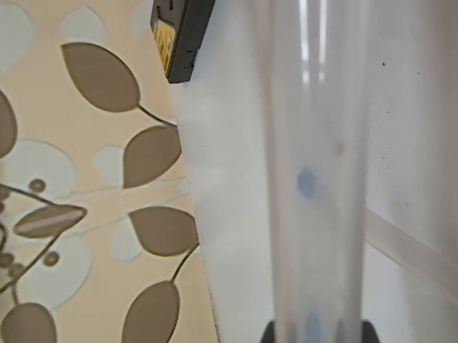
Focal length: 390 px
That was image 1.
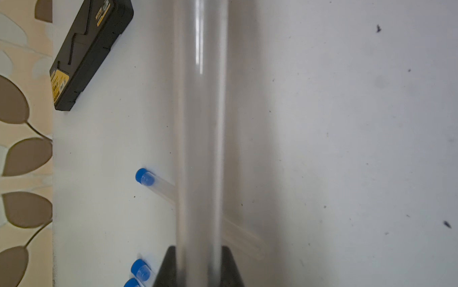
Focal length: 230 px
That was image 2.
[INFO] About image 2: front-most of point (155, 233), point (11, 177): Point (155, 233).
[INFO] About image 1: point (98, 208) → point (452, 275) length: 50.2 centimetres.
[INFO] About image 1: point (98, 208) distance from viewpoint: 59.1 centimetres.
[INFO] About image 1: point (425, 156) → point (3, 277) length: 54.0 centimetres.
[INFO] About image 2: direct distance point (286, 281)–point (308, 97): 12.2 centimetres.
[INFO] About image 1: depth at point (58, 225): 57.8 centimetres.
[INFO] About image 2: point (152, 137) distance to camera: 25.6 centimetres.
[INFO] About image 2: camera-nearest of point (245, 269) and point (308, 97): Point (308, 97).
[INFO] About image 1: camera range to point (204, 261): 58.6 centimetres.
